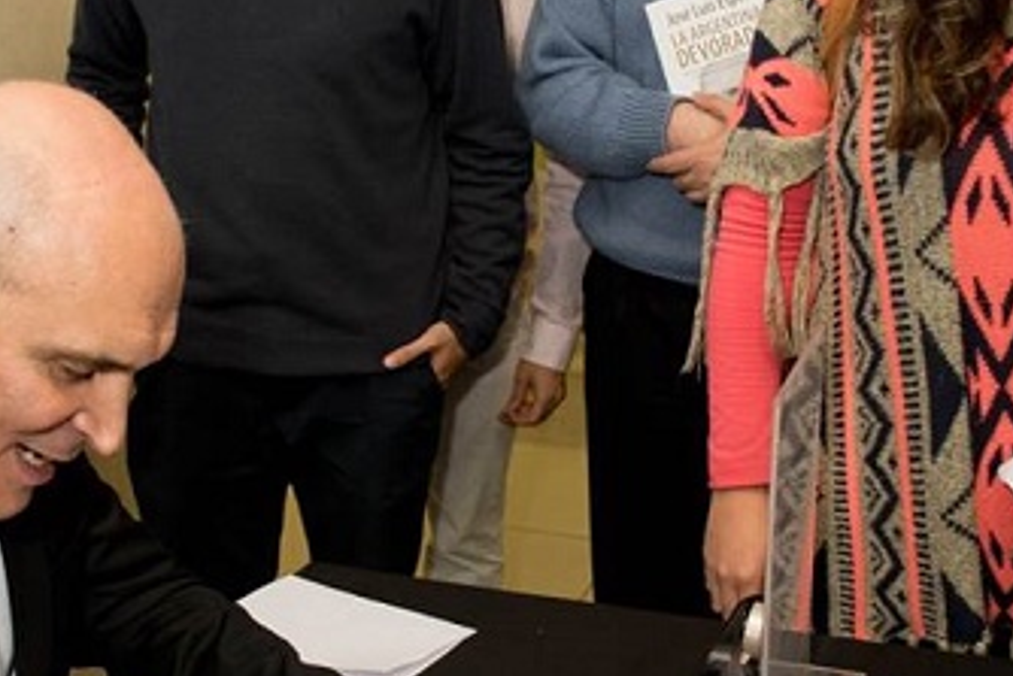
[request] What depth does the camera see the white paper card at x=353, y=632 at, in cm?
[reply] 183.0 cm
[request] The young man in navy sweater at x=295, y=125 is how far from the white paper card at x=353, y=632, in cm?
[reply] 75.3 cm
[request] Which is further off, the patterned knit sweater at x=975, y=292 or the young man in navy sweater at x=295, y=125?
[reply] the young man in navy sweater
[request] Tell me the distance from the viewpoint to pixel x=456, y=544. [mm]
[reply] 3146 mm
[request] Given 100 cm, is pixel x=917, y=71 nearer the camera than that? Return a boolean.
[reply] false
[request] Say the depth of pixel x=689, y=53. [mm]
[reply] 2327 mm
